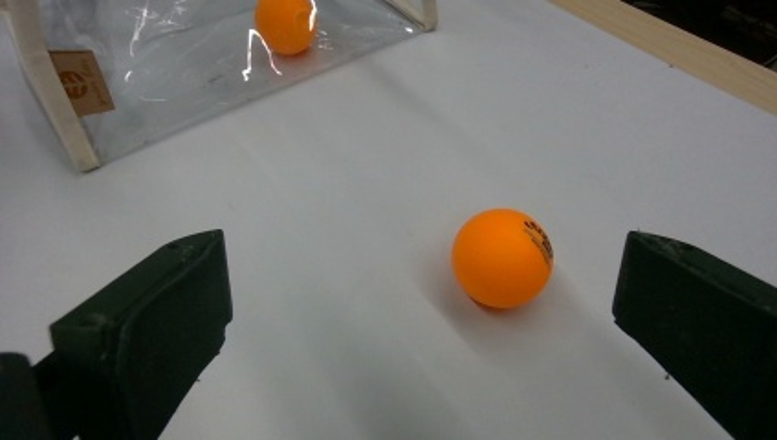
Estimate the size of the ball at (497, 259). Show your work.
Actual size ≈ 3.8 cm
Endpoints: (451, 259), (552, 259)
Apparent size = 552 − 451 = 101 px
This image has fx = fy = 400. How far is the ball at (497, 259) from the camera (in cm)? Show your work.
Depth = focal length × actual size / apparent size = 400 × 3.8 / 101 = 15.0 cm
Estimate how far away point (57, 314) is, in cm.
16.6
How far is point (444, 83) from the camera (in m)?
0.261
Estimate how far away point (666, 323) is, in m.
0.076
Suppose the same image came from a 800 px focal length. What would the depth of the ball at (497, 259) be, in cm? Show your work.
Depth = focal length × actual size / apparent size = 800 × 3.8 / 101 = 30.1 cm
